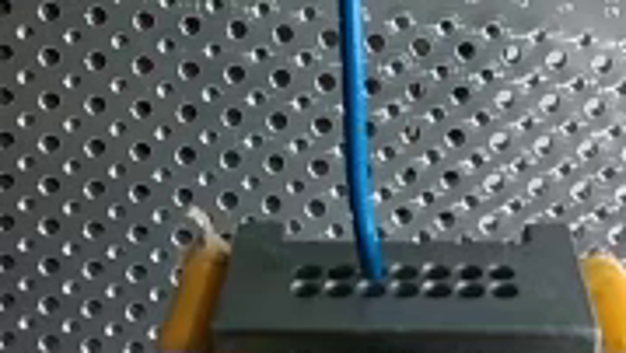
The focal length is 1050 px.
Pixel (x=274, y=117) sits 47.5 centimeters from the camera.
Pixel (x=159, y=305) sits 50.6 centimeters from the camera.
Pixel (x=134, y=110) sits 47.3 centimeters from the camera.
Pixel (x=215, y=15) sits 45.5 centimeters from the camera.
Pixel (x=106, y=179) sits 48.5 centimeters from the camera.
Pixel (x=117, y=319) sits 51.0 centimeters from the camera.
